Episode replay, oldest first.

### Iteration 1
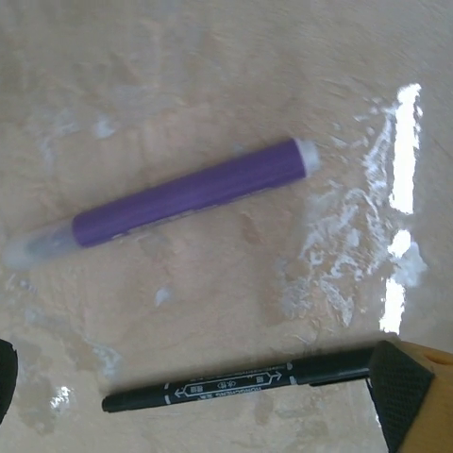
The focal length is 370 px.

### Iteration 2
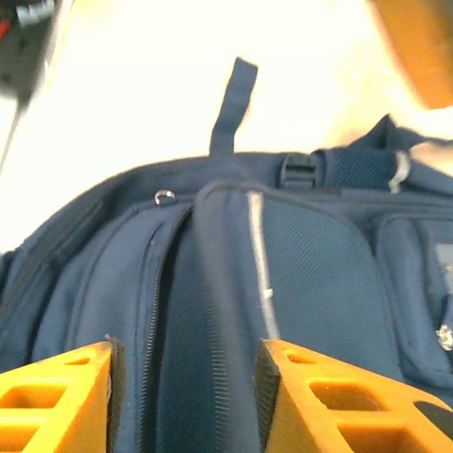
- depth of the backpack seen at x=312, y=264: 8 inches.
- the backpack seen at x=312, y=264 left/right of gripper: Right.
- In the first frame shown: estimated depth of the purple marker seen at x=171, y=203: 6 inches.
